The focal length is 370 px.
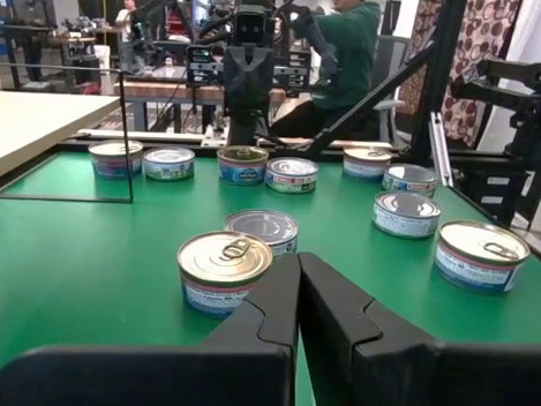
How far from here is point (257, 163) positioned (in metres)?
0.598

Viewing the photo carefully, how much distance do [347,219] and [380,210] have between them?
0.044 meters

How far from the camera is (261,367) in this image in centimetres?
3.4

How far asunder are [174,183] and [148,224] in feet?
0.430

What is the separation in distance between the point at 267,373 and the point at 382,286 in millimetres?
351

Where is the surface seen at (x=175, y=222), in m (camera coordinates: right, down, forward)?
(-0.115, 0.023, 0.454)

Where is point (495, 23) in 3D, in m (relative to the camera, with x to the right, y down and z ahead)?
(1.459, -1.164, 2.420)

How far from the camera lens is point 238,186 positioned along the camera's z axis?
574mm

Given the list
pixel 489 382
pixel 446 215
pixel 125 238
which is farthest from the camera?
pixel 446 215

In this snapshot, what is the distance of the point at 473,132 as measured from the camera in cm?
273.8

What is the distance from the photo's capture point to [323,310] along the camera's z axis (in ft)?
0.242

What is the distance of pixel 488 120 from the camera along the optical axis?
2.619 m

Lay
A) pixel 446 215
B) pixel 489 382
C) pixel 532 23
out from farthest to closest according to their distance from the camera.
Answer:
pixel 532 23 > pixel 446 215 > pixel 489 382

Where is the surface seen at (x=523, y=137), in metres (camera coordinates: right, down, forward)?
(0.505, -0.130, 0.746)

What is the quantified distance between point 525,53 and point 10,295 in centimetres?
287.4

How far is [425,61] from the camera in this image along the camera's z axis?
2.260 ft

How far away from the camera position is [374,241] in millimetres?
440

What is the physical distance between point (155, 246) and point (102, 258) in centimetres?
5.4

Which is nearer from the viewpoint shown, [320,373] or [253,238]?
[320,373]

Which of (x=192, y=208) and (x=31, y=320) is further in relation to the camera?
(x=192, y=208)

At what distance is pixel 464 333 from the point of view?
309 mm

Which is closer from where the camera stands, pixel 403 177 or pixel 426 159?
pixel 403 177
